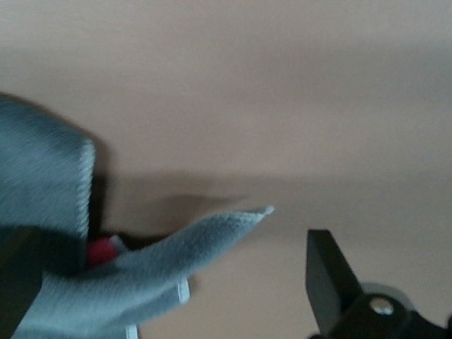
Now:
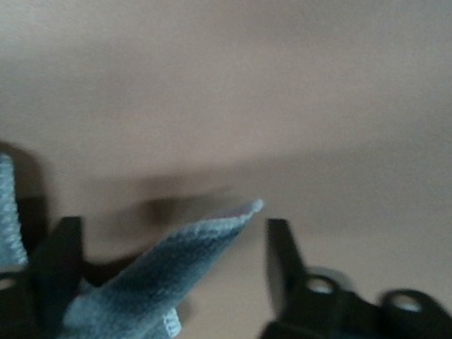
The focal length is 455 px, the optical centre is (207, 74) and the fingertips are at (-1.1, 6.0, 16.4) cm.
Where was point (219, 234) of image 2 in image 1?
[242, 223]
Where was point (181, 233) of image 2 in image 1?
[213, 218]
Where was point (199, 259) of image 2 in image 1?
[221, 243]
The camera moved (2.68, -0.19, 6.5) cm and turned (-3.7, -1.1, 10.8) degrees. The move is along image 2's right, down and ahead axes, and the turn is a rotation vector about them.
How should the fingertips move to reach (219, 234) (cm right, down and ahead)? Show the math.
Same point in image 1: (242, 223)
Lens distortion: small
Corrected for the turn = (242, 223) rotated by (3.7, 1.1, -10.8) degrees = (274, 182)
Shift in x = 274 − 219 = 55 px
Pixels from centre = 274 − 207 = 67 px
Depth = (focal length × move right − pixels from centre × move ahead) / shift = (455 × 2.68 − 67 × 6.5) / 55 = (1219.4 − 435.5) / 55 = 783.9 / 55 = 14.3 cm
Right of the camera = (x − centre x) × depth / focal length = (219 − 207) × 14.3 / 455 = 0.4 cm
Down from the camera = (y − centre y) × depth / focal length = (234 − 74) × 14.3 / 455 = 5.0 cm
From the fingertips = (right, down, depth) − fingertips = (0.4, 5.0, 14.3) − (-1.1, 6.0, 16.4) = (1.5, -1.0, -2.1) cm
Between the fingers? maybe
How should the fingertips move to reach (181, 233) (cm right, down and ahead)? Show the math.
Same point in image 1: (213, 218)
Lens distortion: small
Corrected for the turn = (213, 218) rotated by (3.7, 1.1, -10.8) degrees = (245, 182)
Shift in x = 245 − 181 = 64 px
Pixels from centre = 245 − 207 = 38 px
Depth = (focal length × move right − pixels from centre × move ahead) / shift = (455 × 2.68 − 38 × 6.5) / 64 = (1219.4 − 247) / 64 = 972.4 / 64 = 15.2 cm
Right of the camera = (x − centre x) × depth / focal length = (181 − 207) × 15.2 / 455 = -0.9 cm
Down from the camera = (y − centre y) × depth / focal length = (233 − 74) × 15.2 / 455 = 5.3 cm
From the fingertips = (right, down, depth) − fingertips = (-0.9, 5.3, 15.2) − (-1.1, 6.0, 16.4) = (0.2, -0.7, -1.2) cm
Between the fingers? yes
